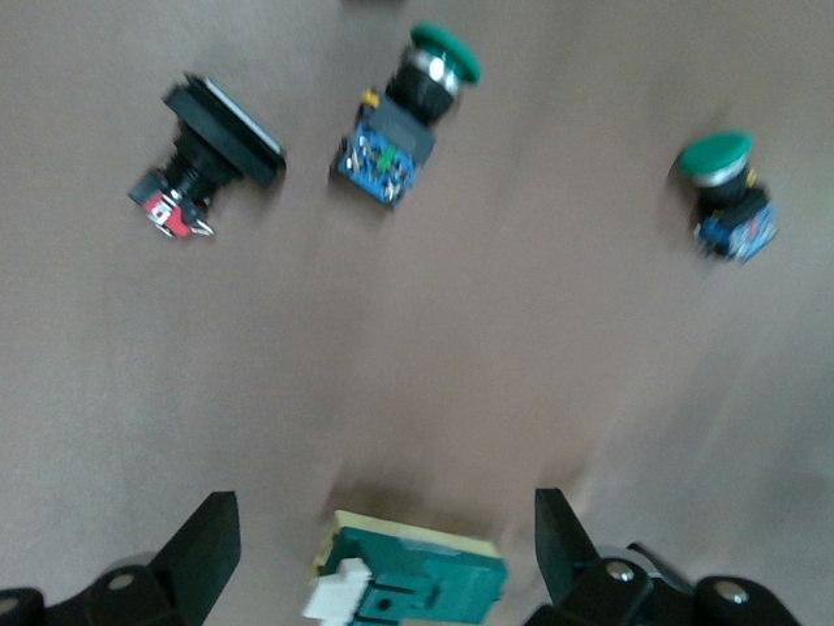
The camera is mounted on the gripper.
Query: Compared with the jaws, is the black square-faced button @ x=210, y=157 on the left or the right?
(a) left
(b) right
Result: (a)
Query: Does the robot need to move its hand up or down, as its camera sees things, to point at the black square-faced button @ x=210, y=157?
(a) up
(b) down
Result: (a)
Query: Ignoring left-right and up-down, how far ahead of the fingers along the approach axis is the black square-faced button @ x=210, y=157?
(a) 3.9 inches
(b) 2.3 inches
Result: (b)
